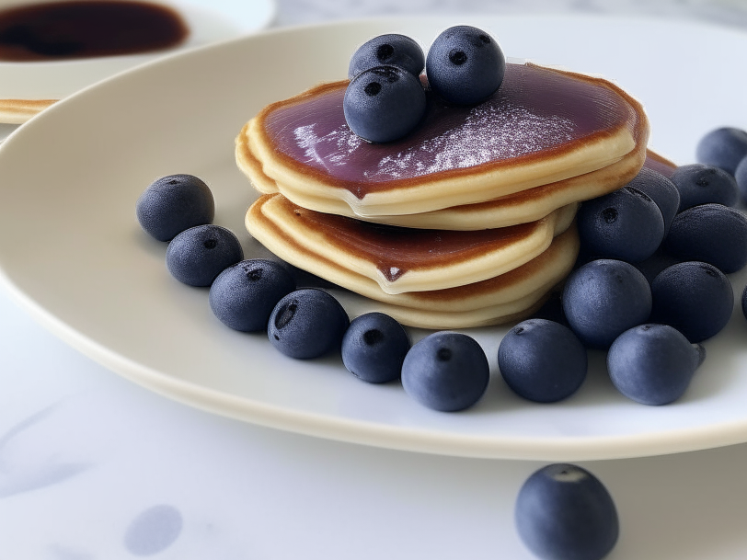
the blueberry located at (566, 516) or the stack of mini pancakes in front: blueberry
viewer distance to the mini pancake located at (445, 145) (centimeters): 28
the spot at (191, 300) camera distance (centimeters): 28
